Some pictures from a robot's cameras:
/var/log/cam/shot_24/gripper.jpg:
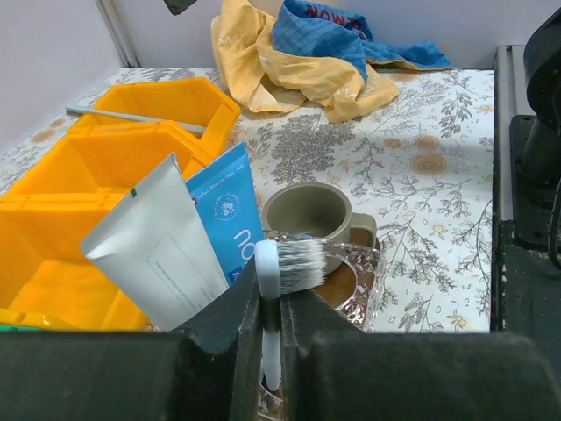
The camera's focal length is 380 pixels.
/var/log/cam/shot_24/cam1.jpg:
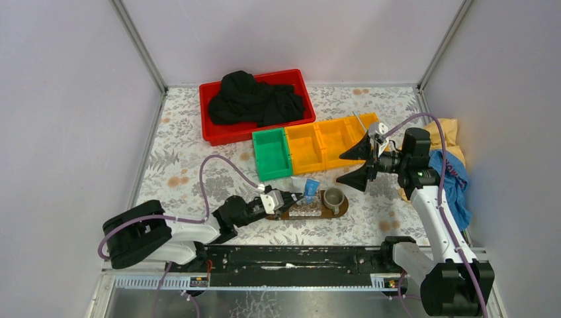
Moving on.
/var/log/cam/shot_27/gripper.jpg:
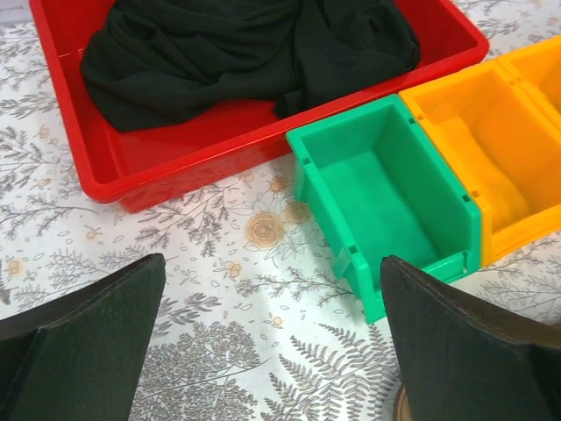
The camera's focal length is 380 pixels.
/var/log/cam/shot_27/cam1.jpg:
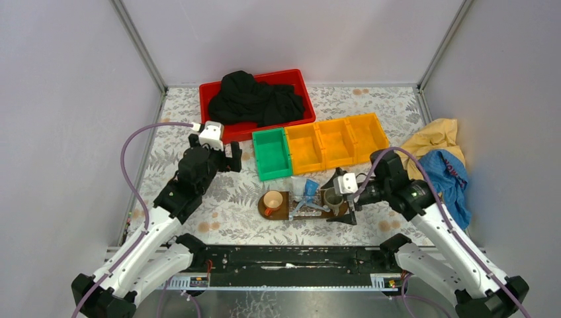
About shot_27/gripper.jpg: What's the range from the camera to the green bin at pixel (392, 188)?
roughly 41.0 centimetres
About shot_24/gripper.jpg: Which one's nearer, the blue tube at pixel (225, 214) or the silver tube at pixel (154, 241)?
the silver tube
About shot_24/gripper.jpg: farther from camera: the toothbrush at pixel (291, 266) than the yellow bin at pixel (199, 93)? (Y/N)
N
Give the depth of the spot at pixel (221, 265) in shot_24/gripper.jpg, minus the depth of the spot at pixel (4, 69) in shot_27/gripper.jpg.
-28.8 centimetres
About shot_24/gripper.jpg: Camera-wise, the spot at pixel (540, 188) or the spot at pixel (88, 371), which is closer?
the spot at pixel (88, 371)
